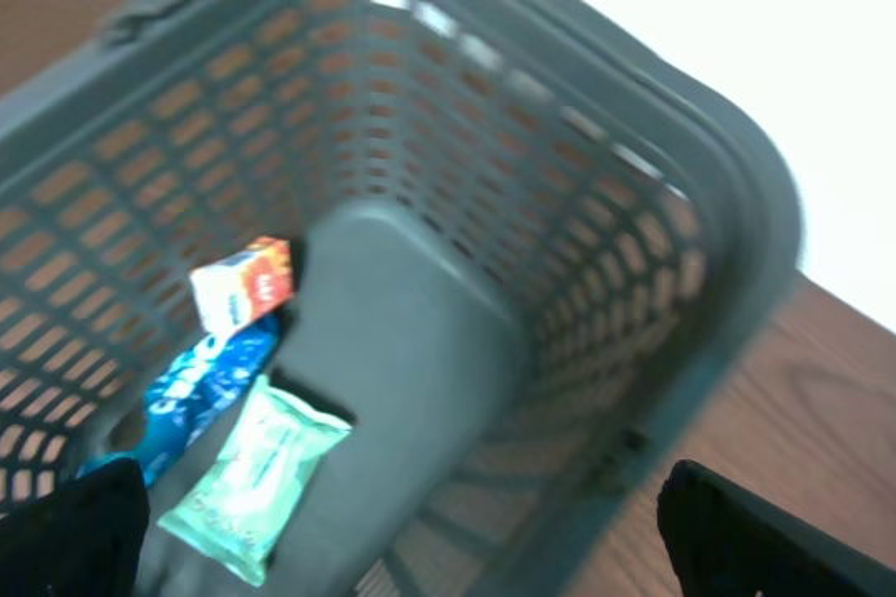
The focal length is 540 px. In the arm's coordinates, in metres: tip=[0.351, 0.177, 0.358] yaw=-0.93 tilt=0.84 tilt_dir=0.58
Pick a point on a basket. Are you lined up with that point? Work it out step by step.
Basket: pixel (531, 198)
Spot straight below the gripper: (367, 511)
Offset right in the picture ~ 0.100 m
Offset up in the picture ~ 0.194 m
Picture right, in the arm's axes = (cos(yaw), sin(yaw)) = (cos(-0.93), sin(-0.93)) = (0.598, -0.802)
Picture up, in the arm's axes = (-sin(yaw), cos(yaw)) = (0.802, 0.598)
Move = offset right * picture right + offset up * picture up = 0.100 * (0.598, -0.802) + 0.194 * (0.802, 0.598) = (0.215, 0.036) m
Target = tip + move = (0.351, 0.177) + (0.215, 0.036) = (0.566, 0.213) m
Distance to move = sqrt(0.215**2 + 0.036**2) = 0.218 m
Lined up (within 0.02 m)? 0.218 >= 0.02, so no
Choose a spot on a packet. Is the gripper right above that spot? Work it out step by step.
Packet: pixel (228, 519)
Spot straight below the gripper: (367, 511)
Offset right in the picture ~ -0.097 m
Offset up in the picture ~ -0.008 m
Picture right, in the arm's axes = (cos(yaw), sin(yaw)) = (cos(-0.93), sin(-0.93)) = (0.598, -0.802)
Picture up, in the arm's axes = (-sin(yaw), cos(yaw)) = (0.802, 0.598)
Move = offset right * picture right + offset up * picture up = -0.097 * (0.598, -0.802) + (-0.008) * (0.802, 0.598) = (-0.064, 0.073) m
Target = tip + move = (0.351, 0.177) + (-0.064, 0.073) = (0.287, 0.250) m
Distance to move = sqrt((-0.064)**2 + 0.073**2) = 0.097 m
Lined up (within 0.02 m)? 0.097 >= 0.02, so no
